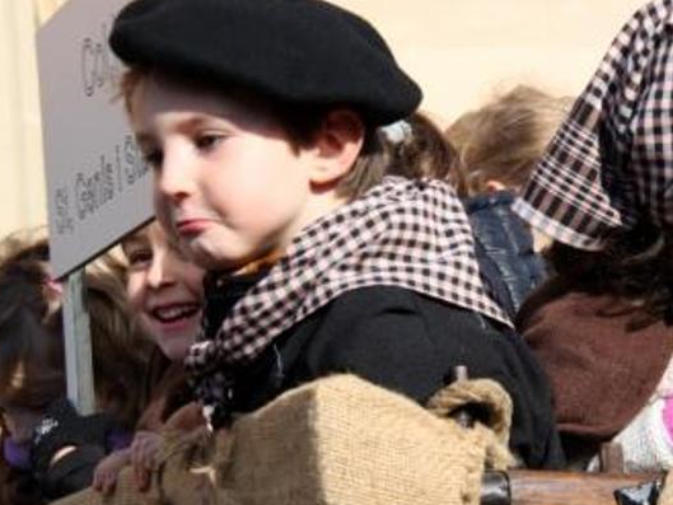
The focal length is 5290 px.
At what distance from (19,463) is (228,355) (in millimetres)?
2985

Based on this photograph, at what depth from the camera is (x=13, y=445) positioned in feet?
27.1

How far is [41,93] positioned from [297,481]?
4.30m

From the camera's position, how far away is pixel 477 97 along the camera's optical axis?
1254 cm

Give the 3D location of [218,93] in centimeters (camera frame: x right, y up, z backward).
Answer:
(-12, 16, -525)

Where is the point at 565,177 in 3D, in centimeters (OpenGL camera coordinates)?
(24, 8, -556)

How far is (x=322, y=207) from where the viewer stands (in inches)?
211

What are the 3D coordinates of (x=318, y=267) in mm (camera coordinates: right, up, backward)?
(-17, -15, -5073)

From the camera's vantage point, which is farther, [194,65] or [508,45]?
[508,45]

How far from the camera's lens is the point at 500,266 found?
6.51 m

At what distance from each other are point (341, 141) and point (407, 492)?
861 millimetres

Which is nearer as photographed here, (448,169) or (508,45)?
(448,169)

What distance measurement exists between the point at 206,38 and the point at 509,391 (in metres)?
0.47

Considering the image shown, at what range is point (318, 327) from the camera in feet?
16.5

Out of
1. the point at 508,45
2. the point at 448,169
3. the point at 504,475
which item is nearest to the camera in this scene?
the point at 504,475

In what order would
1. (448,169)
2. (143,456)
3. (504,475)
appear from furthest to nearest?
(448,169)
(143,456)
(504,475)

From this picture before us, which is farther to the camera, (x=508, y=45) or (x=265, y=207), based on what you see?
(x=508, y=45)

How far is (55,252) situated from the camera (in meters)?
8.62

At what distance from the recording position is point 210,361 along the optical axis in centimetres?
529

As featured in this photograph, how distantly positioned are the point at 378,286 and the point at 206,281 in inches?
22.5

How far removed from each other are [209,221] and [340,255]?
10.5 inches

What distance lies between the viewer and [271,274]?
5132 mm

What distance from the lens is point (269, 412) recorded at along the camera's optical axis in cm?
473
